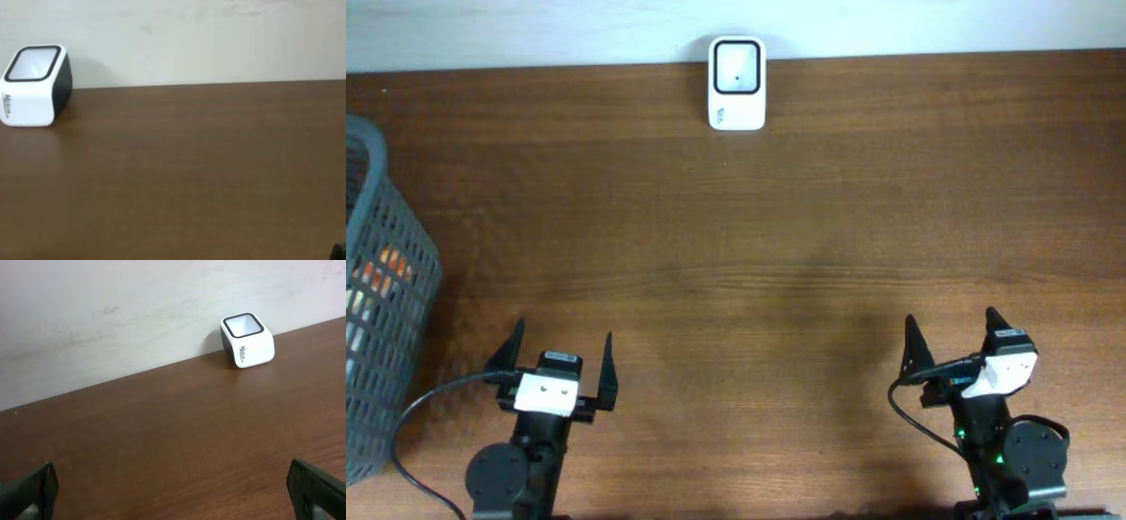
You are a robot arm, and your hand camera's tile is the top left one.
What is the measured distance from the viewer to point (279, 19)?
56.9 centimetres

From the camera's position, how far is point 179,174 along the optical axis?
0.409 m

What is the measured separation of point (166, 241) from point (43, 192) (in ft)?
0.515

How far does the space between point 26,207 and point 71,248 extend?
0.086 m

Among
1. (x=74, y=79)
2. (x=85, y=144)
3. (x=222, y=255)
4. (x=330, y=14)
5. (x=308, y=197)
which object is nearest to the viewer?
(x=222, y=255)

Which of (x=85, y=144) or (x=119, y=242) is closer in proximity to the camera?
(x=119, y=242)

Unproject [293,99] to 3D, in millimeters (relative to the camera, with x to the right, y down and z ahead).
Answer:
(181, -46, 557)

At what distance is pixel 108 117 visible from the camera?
1.778 feet

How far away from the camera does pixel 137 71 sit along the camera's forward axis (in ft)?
2.056

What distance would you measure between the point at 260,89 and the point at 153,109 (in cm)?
18.2

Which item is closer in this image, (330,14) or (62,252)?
(62,252)

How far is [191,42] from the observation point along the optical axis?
59.6 cm

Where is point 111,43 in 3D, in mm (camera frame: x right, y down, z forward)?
(-105, -146, 604)

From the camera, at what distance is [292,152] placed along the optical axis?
0.435 m

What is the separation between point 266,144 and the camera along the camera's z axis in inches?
17.82

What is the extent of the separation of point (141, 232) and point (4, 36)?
45.8 centimetres

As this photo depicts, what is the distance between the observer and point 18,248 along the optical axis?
32.3cm

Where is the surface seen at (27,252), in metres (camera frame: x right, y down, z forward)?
(-0.133, 0.111, 0.319)

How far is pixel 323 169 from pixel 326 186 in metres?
0.029

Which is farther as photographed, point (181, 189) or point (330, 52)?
point (330, 52)

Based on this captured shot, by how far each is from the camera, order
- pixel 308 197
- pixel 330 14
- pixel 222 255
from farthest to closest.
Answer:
1. pixel 330 14
2. pixel 308 197
3. pixel 222 255

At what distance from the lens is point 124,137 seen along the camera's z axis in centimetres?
48.9

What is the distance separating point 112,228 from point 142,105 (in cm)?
26.9
